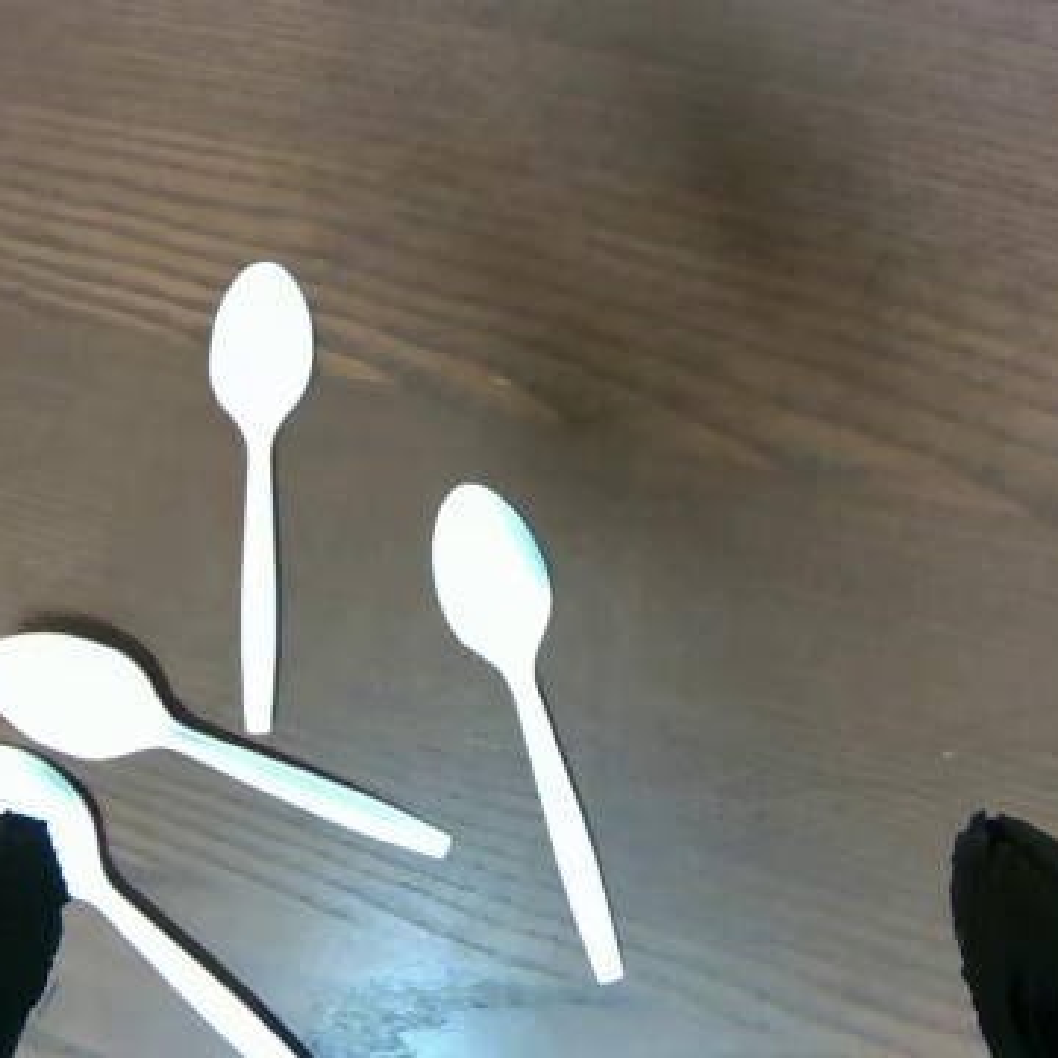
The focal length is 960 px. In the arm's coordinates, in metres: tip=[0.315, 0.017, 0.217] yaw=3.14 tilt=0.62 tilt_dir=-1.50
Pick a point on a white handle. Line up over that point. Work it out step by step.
White handle: pixel (562, 812)
Spot straight below the gripper: (527, 744)
Error right in the image ≈ 0.011 m
Error up in the image ≈ -0.022 m
Image right, in the arm's axes = (cos(yaw), sin(yaw)) = (cos(3.14), sin(3.14)) = (-1.000, 0.002)
Image up, in the arm's axes = (-sin(yaw), cos(yaw)) = (-0.002, -1.000)
Move = error right × image right + error up × image up = 0.011 × (-1.000, 0.002) + (-0.022) × (-0.002, -1.000) = (-0.011, 0.022) m
Target = tip + move = (0.315, 0.017) + (-0.011, 0.022) = (0.304, 0.039) m
Distance to move = √((-0.011)² + 0.022²) = 0.025 m
Lined up already (within 0.02 m)? 0.025 ≥ 0.02, so no
